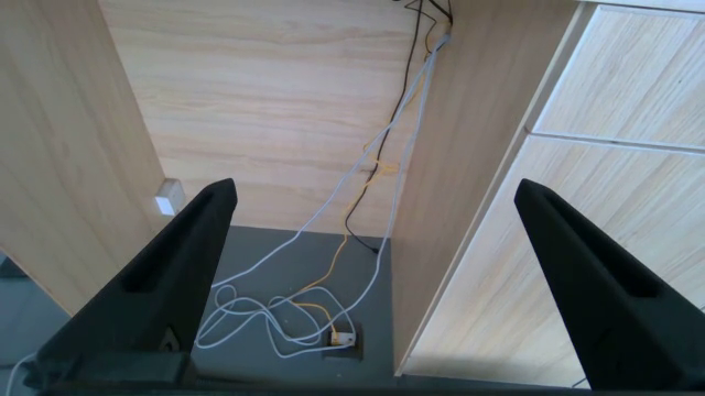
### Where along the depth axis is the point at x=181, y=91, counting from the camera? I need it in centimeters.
I'd say 90.7 centimeters.

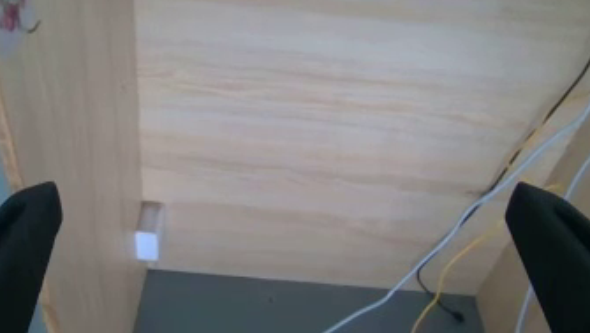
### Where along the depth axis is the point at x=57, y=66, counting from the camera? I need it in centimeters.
I'd say 50.8 centimeters.

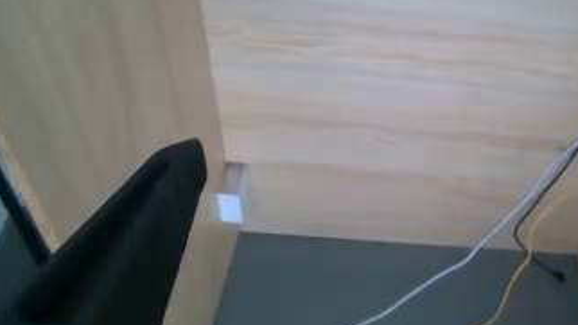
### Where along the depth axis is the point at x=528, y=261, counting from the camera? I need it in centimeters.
I'd say 115.4 centimeters.

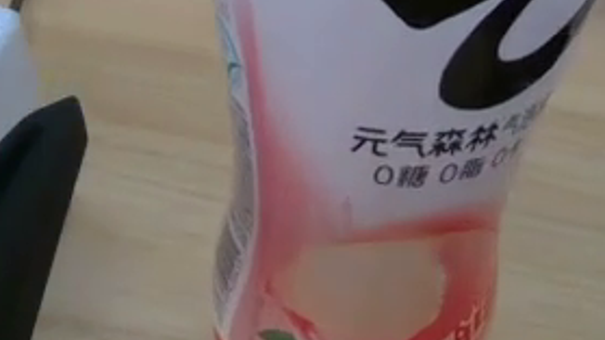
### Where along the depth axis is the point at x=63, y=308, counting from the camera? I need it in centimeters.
I'd say 20.1 centimeters.

